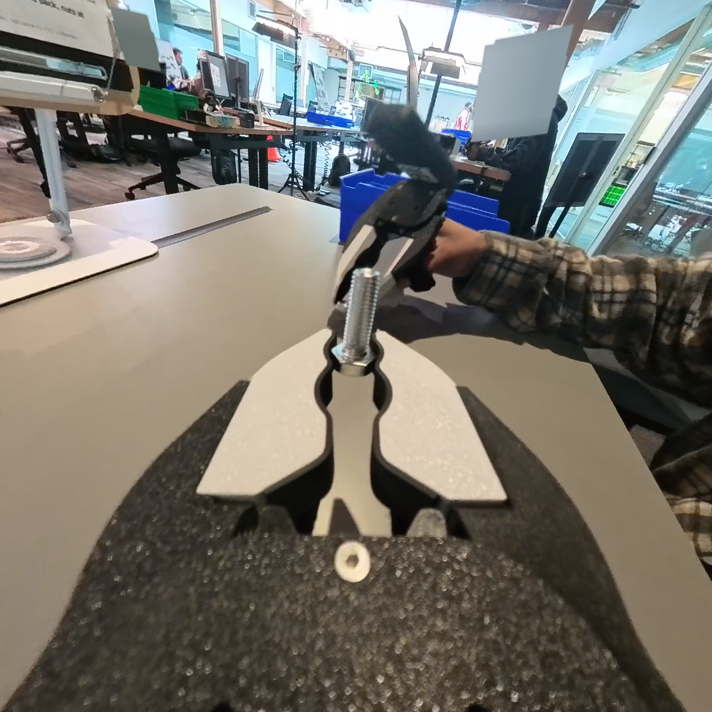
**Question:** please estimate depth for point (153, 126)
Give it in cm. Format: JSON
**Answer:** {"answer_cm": 199.8}

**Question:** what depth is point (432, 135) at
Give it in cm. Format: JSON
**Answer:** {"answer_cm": 25.6}

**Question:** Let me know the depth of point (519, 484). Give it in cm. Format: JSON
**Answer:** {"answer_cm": 6.6}

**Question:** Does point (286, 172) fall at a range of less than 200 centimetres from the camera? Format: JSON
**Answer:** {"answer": false}

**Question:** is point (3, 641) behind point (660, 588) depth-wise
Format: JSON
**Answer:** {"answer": false}

